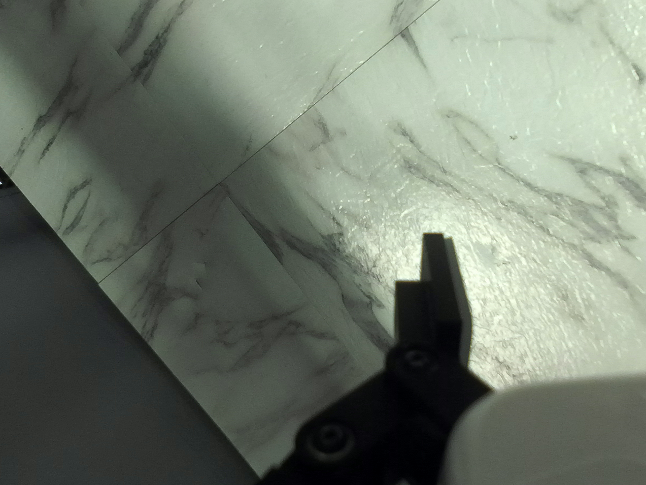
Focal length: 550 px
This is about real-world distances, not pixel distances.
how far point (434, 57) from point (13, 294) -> 378 mm
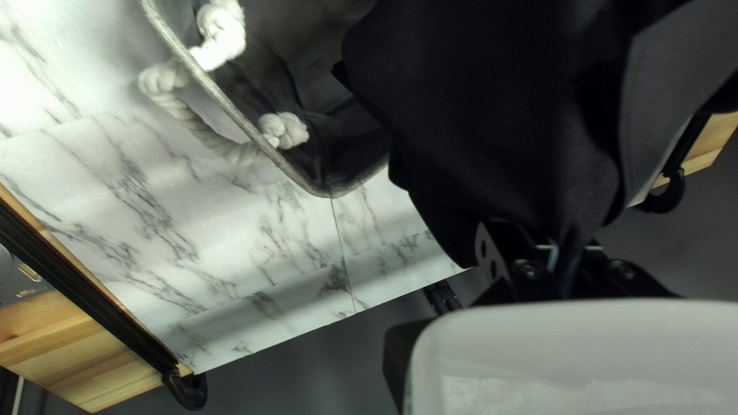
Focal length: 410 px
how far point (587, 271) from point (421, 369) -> 73 mm
